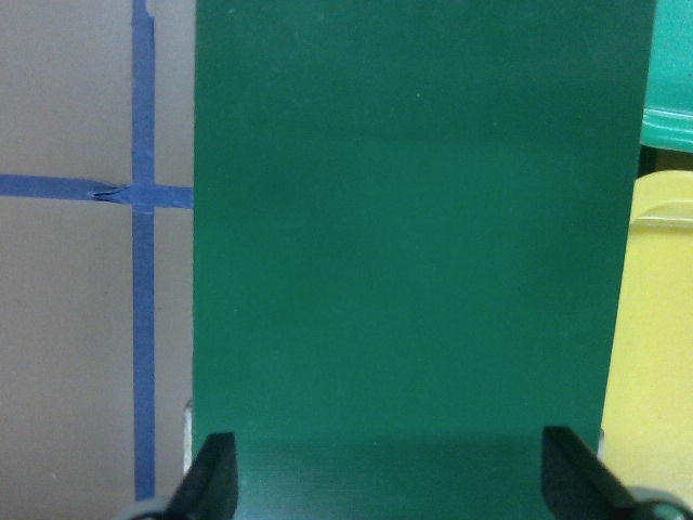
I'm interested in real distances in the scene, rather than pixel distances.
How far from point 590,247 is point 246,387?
130 millimetres

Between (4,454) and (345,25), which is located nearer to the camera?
(345,25)

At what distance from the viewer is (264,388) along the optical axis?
17.7cm

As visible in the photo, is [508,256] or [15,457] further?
[15,457]

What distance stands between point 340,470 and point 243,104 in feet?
0.435

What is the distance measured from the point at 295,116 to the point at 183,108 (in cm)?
9.0

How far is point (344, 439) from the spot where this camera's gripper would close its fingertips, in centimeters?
2.6

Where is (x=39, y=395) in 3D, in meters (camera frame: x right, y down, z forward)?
(-0.153, 0.067, 0.248)

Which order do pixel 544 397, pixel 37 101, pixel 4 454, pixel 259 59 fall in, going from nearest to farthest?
pixel 259 59 < pixel 544 397 < pixel 37 101 < pixel 4 454

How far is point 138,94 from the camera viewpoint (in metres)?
0.228

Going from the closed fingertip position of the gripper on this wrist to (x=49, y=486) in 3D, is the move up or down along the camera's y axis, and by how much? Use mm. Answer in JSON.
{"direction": "down", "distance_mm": 58}

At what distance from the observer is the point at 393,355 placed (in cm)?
17.8

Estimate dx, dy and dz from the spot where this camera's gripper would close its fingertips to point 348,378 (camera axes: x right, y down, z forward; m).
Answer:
(-0.012, -0.016, 0.018)

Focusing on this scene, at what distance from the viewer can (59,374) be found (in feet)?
0.808

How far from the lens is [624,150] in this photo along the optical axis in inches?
6.71

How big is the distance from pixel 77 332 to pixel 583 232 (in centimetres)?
22.8

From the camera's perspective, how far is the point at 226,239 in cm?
16.8

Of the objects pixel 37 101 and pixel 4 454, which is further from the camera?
pixel 4 454

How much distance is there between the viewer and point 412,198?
0.558 ft

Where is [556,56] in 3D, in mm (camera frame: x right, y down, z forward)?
(68, -67, 165)

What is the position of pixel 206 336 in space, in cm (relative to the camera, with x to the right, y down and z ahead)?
(-4.9, 2.6, 17.3)

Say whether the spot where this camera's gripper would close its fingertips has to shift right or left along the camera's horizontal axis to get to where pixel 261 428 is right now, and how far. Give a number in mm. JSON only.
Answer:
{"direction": "left", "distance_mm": 43}

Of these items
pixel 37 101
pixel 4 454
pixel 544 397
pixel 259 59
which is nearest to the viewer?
pixel 259 59

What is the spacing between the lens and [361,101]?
164 mm

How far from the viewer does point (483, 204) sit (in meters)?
0.171

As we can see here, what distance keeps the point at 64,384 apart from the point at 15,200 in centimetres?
9.1

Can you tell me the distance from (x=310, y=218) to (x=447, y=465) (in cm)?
10.4
